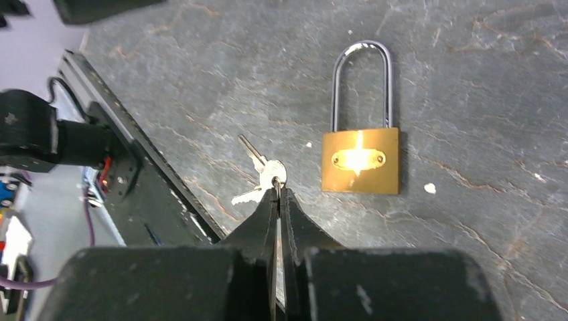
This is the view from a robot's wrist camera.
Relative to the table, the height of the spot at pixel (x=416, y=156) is 0.0 cm.
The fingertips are 8.8 cm off the table.
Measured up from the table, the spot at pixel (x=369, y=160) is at 1.6 cm.
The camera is 21.1 cm above the table.
